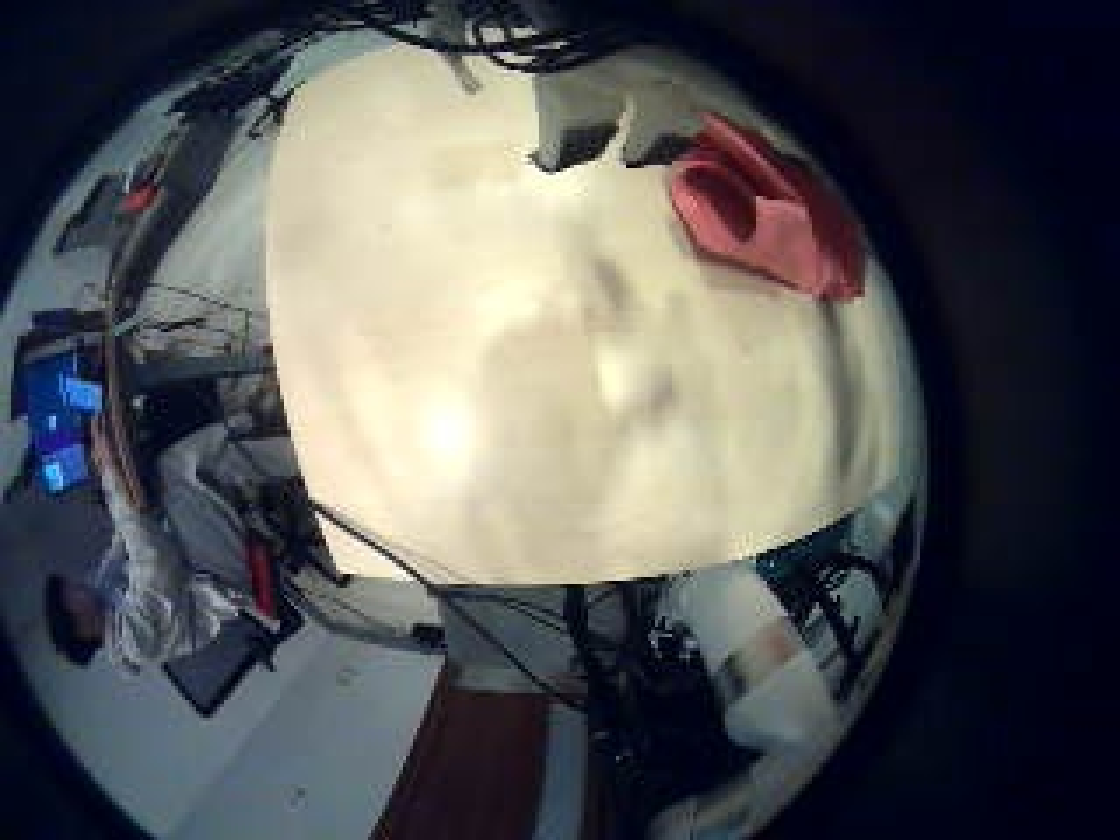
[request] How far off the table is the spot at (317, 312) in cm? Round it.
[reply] It's 0 cm up.
